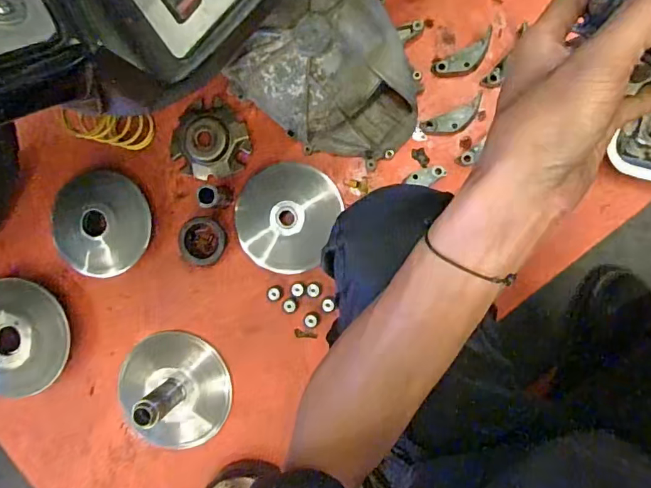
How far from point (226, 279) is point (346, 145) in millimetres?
276

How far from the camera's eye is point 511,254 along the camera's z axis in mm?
242

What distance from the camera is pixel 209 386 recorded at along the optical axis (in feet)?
2.46

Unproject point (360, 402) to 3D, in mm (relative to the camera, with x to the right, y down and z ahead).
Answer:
(22, 102, 304)

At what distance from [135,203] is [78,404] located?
373mm

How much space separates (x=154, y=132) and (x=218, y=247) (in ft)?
0.66

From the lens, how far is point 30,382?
0.79m

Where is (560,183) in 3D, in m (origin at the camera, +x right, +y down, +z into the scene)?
(0.112, -0.029, 0.222)

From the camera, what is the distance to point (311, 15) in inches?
22.09

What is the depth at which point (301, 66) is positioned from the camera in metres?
0.58

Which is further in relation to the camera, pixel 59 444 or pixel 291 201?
pixel 59 444

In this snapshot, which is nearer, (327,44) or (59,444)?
(327,44)

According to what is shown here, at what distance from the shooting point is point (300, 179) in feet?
2.23

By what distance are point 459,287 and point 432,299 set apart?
16 mm

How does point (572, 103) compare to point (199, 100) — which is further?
point (199, 100)

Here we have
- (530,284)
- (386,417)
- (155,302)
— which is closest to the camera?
(386,417)

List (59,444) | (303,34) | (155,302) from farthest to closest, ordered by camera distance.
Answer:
(59,444) > (155,302) > (303,34)

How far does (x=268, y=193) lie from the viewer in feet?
2.26

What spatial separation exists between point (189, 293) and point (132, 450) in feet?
0.99

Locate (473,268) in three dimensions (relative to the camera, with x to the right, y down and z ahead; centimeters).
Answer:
(7.8, 1.3, 24.7)

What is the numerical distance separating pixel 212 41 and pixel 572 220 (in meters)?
0.52

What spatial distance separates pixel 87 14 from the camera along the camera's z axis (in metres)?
0.31

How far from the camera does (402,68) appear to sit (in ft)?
2.03
